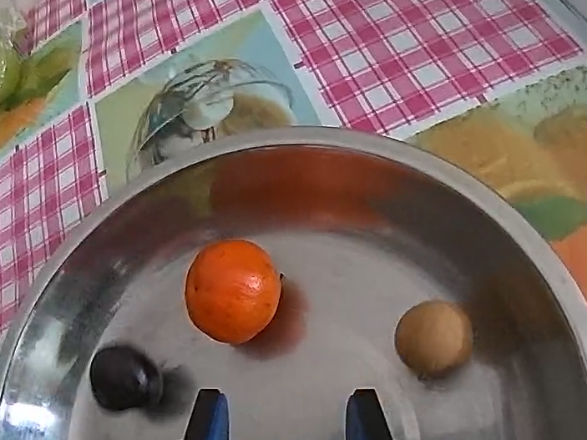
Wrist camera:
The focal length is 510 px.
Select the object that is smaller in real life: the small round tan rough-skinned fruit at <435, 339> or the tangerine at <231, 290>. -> The small round tan rough-skinned fruit
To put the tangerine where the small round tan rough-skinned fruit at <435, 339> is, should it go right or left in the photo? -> Right
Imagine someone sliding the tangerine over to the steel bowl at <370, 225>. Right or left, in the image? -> Right
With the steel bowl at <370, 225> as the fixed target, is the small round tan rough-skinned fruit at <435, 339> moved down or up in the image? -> Up
